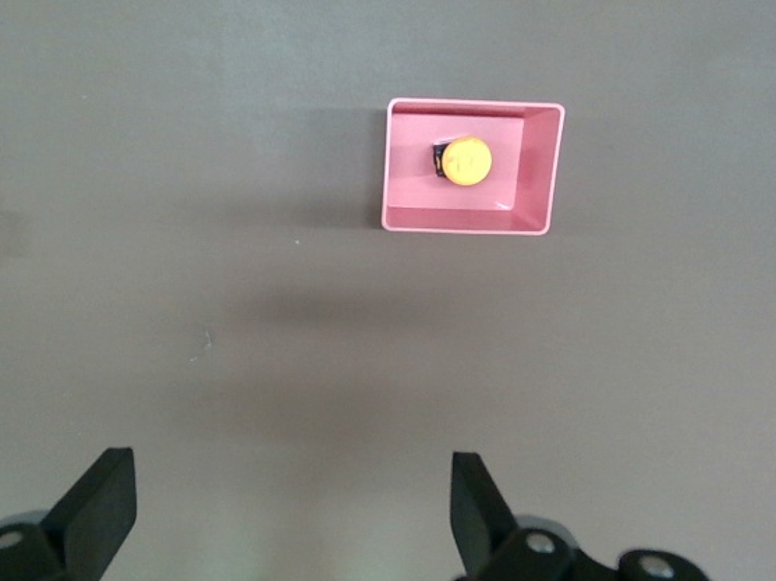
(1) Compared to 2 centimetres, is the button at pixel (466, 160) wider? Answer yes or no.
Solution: yes
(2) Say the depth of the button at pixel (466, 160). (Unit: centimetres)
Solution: 43.3 centimetres
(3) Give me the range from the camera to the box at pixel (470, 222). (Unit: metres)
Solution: 0.491 metres
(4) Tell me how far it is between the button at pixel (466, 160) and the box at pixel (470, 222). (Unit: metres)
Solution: 0.075 metres
